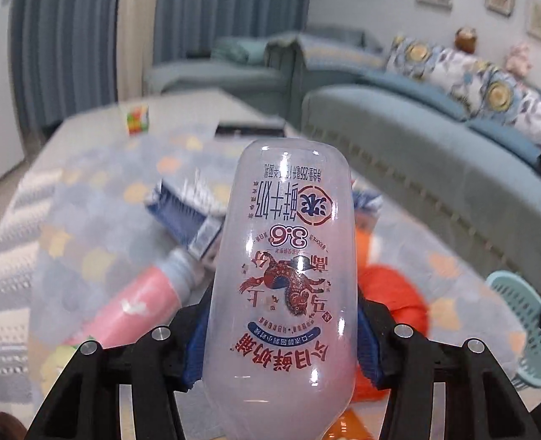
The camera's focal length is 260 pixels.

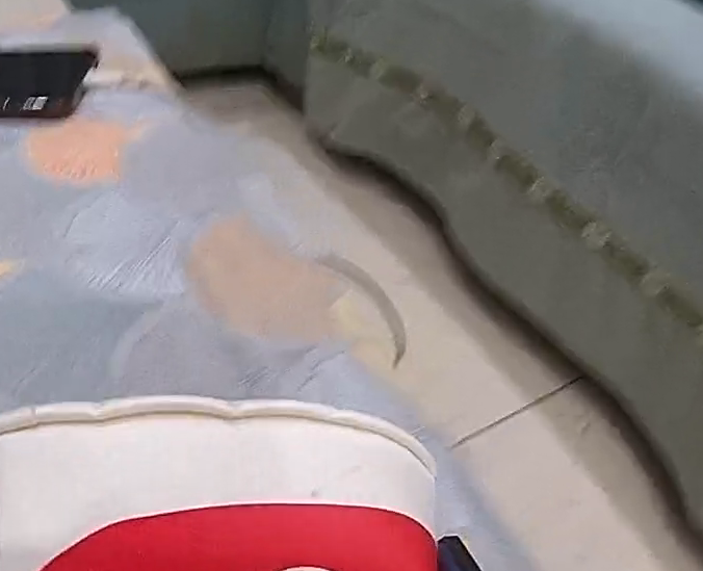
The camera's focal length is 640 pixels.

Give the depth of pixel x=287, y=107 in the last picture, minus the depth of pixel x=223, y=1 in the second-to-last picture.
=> -415 millimeters
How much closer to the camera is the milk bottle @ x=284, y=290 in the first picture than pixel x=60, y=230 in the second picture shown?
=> 115 millimeters
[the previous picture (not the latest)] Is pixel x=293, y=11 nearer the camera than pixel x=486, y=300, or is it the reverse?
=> pixel x=486, y=300
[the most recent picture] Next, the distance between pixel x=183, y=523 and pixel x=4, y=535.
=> 27 millimeters
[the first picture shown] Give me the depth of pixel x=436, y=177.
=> 777 millimeters
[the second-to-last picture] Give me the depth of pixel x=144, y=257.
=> 271 millimeters
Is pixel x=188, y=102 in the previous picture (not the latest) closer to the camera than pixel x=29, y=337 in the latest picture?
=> no
